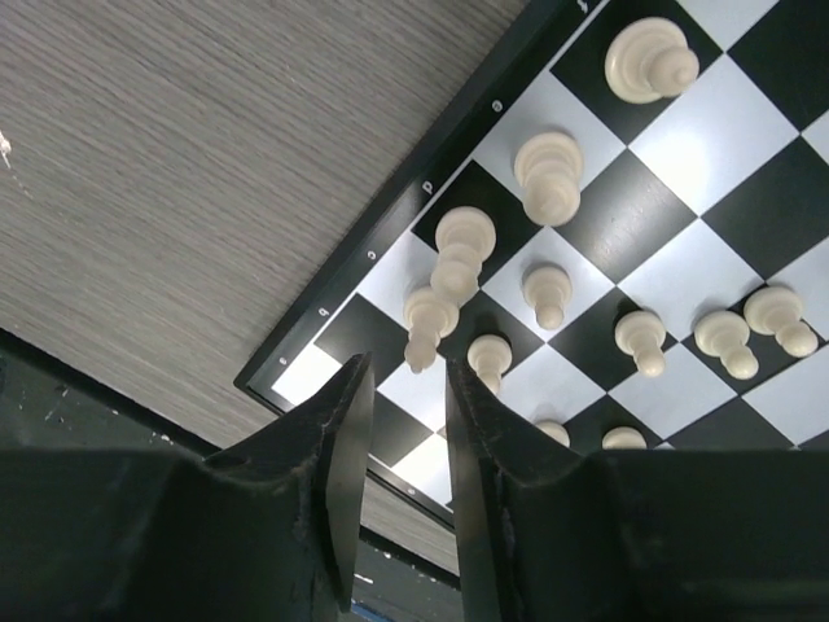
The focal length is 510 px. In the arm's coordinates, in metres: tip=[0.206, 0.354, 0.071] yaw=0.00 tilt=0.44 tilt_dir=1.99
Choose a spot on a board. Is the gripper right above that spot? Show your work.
Board: at (704, 210)
Going straight down, the gripper lands at: (422, 329)
Error right in the image ≈ 0.082 m
Error up in the image ≈ 0.043 m
Image right, in the arm's axes = (cos(yaw), sin(yaw)) = (cos(0.00), sin(0.00)) = (1.000, 0.000)
Image up, in the arm's axes = (-sin(yaw), cos(yaw)) = (0.000, 1.000)
Move = error right * image right + error up * image up = 0.082 * (1.000, 0.000) + 0.043 * (0.000, 1.000) = (0.082, 0.043) m
Goal = tip + move = (0.206, 0.354) + (0.082, 0.043) = (0.288, 0.397) m
Length of the move = sqrt(0.082^2 + 0.043^2) = 0.093 m
Lined up (within 0.02 m)? 0.093 >= 0.02, so no
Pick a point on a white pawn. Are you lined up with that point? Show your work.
White pawn: at (772, 307)
Going straight down, the gripper lands at: (422, 329)
Error right in the image ≈ 0.108 m
Error up in the image ≈ 0.016 m
Image right, in the arm's axes = (cos(yaw), sin(yaw)) = (cos(0.00), sin(0.00)) = (1.000, 0.000)
Image up, in the arm's axes = (-sin(yaw), cos(yaw)) = (0.000, 1.000)
Move = error right * image right + error up * image up = 0.108 * (1.000, 0.000) + 0.016 * (0.000, 1.000) = (0.108, 0.016) m
Goal = tip + move = (0.206, 0.354) + (0.108, 0.016) = (0.314, 0.370) m
Length of the move = sqrt(0.108^2 + 0.016^2) = 0.109 m
Lined up (within 0.02 m)? 0.109 >= 0.02, so no
